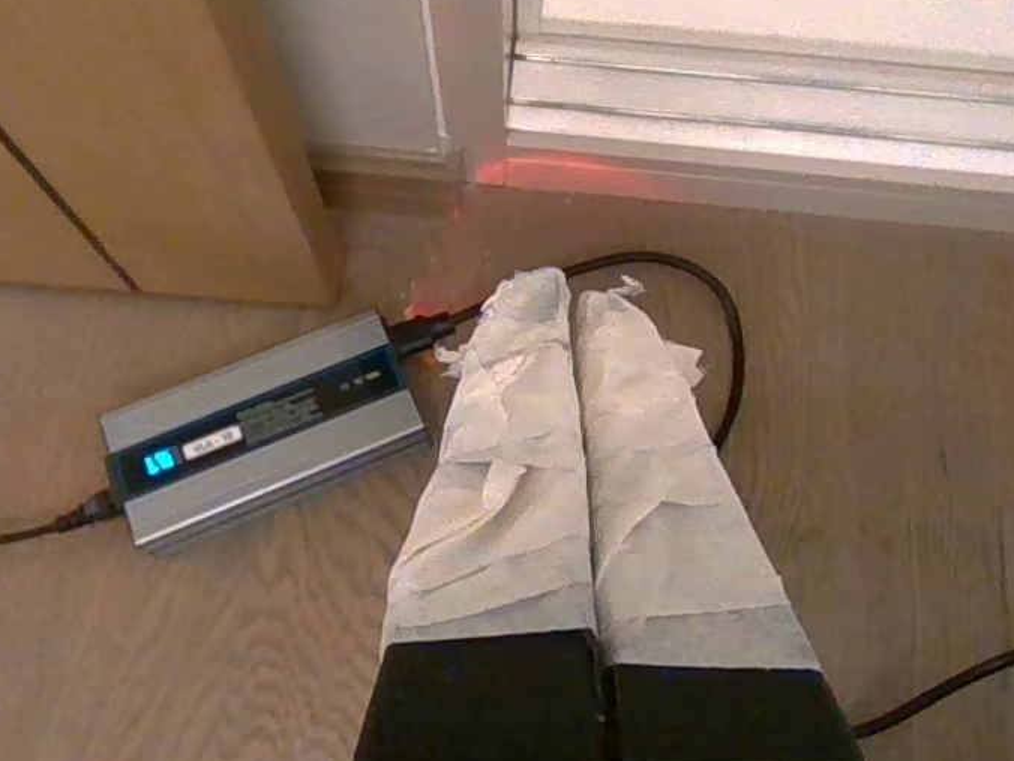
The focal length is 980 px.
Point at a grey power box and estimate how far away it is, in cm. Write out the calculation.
Pixel: (236, 440)
Edges: (112, 491), (402, 376)
Size in pixels = sqrt((402 - 112)^2 + (491 - 376)^2) = 312 px
Actual size ≈ 22.1 cm
Depth = focal length * actual size / size in pixels = 980 * 22.1 / 312 = 69.4 cm
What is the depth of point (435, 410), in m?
0.754
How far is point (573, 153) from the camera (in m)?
0.782
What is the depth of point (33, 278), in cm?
77.1
